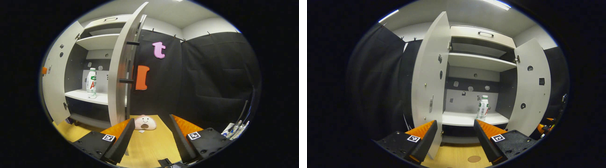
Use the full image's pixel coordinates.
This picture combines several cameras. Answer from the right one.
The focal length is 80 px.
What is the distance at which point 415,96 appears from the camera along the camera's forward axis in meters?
0.14

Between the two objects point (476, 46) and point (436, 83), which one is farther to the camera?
point (476, 46)

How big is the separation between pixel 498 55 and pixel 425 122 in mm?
803

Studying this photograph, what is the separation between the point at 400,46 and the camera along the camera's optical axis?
0.73m

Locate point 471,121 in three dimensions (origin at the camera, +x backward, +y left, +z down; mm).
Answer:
(-442, -103, 280)

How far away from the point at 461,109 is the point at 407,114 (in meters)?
0.73

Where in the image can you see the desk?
(456, 156)

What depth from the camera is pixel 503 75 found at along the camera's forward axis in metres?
0.60

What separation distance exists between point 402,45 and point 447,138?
1.46 meters

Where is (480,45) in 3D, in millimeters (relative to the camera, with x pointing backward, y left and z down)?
(-496, -195, -362)

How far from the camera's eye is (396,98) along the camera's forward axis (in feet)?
2.25

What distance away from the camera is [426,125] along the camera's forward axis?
113mm

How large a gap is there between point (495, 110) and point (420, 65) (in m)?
0.79

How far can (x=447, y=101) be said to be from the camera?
684 mm

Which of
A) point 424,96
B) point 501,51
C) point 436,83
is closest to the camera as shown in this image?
point 424,96

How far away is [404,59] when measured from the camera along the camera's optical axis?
82.3 centimetres

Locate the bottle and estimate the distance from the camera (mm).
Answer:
[482,108], 414 mm

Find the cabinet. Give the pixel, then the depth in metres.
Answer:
(481, 61), 0.482 metres

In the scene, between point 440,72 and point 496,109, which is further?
point 496,109

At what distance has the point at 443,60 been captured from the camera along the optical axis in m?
0.31
